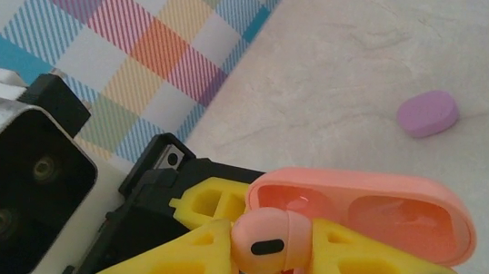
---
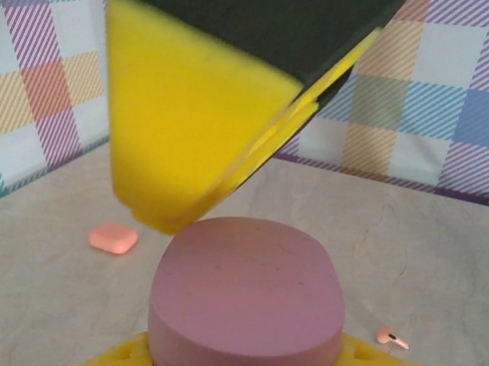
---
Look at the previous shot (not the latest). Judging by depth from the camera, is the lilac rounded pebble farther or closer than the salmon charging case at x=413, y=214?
Farther
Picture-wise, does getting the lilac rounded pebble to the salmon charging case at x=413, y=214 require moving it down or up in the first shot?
Down
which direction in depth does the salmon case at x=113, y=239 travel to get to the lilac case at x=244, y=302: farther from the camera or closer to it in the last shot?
Closer
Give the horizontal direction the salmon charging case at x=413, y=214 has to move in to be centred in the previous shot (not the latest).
Left
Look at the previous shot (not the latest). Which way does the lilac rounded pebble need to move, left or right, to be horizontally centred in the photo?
Left
